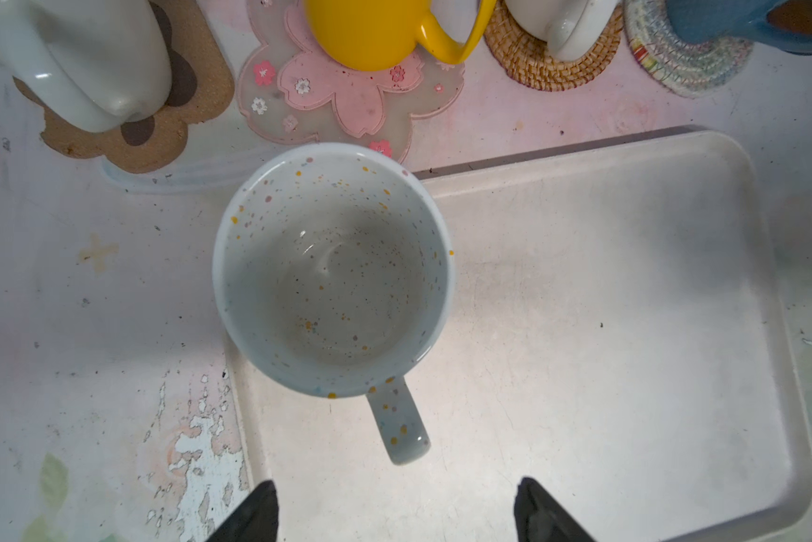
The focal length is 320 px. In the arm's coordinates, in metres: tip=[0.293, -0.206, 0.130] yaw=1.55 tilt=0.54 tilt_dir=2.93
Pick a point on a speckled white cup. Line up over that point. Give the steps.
Speckled white cup: pixel (331, 275)
Spot straight below the gripper: (390, 447)
Offset right in the picture ≈ -0.030 m
Offset up in the picture ≈ 0.072 m
Picture right, in the arm's axes = (cos(yaw), sin(yaw)) = (cos(1.55), sin(1.55)) = (0.021, 1.000)
Picture up, in the arm's axes = (-sin(yaw), cos(yaw)) = (-1.000, 0.021)
Move = offset right × picture right + offset up × picture up = -0.030 × (0.021, 1.000) + 0.072 × (-1.000, 0.021) = (-0.073, -0.028) m
Goal = tip + move = (0.293, -0.206) + (-0.073, -0.028) = (0.220, -0.234) m
Length of the move = √((-0.073)² + (-0.028)²) = 0.078 m
Already lined up (within 0.02 m)? 0.078 ≥ 0.02, so no
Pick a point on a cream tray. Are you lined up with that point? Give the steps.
Cream tray: pixel (591, 344)
Spot straight below the gripper: (390, 447)
Offset right in the picture ≈ 0.151 m
Offset up in the picture ≈ 0.029 m
Picture right, in the arm's axes = (cos(yaw), sin(yaw)) = (cos(1.55), sin(1.55)) = (0.021, 1.000)
Picture up, in the arm's axes = (-sin(yaw), cos(yaw)) = (-1.000, 0.021)
Move = offset right × picture right + offset up × picture up = 0.151 × (0.021, 1.000) + 0.029 × (-1.000, 0.021) = (-0.026, 0.152) m
Goal = tip + move = (0.293, -0.206) + (-0.026, 0.152) = (0.267, -0.054) m
Length of the move = √((-0.026)² + 0.152²) = 0.154 m
Lined up (within 0.02 m)? 0.154 ≥ 0.02, so no
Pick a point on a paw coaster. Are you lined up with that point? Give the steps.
Paw coaster: pixel (150, 142)
Spot straight below the gripper: (390, 447)
Offset right in the picture ≈ -0.143 m
Offset up in the picture ≈ 0.150 m
Picture right, in the arm's axes = (cos(yaw), sin(yaw)) = (cos(1.55), sin(1.55)) = (0.021, 1.000)
Picture up, in the arm's axes = (-sin(yaw), cos(yaw)) = (-1.000, 0.021)
Move = offset right × picture right + offset up × picture up = -0.143 × (0.021, 1.000) + 0.150 × (-1.000, 0.021) = (-0.153, -0.140) m
Goal = tip + move = (0.293, -0.206) + (-0.153, -0.140) = (0.140, -0.346) m
Length of the move = √((-0.153)² + (-0.140)²) = 0.207 m
Lined up (within 0.02 m)? 0.207 ≥ 0.02, so no
